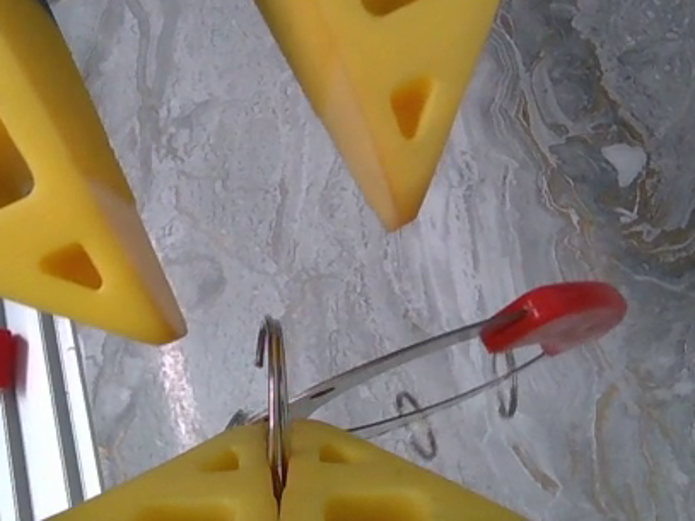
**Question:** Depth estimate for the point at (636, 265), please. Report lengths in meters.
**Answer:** 0.318 meters

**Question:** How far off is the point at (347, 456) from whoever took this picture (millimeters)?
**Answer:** 83 millimeters

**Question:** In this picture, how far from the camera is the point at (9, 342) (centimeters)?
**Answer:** 34.5 centimeters

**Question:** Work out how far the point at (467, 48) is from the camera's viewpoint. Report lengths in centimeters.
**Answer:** 7.2 centimeters

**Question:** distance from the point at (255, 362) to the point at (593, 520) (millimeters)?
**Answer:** 160 millimeters

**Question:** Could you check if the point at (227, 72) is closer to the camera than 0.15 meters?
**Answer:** no

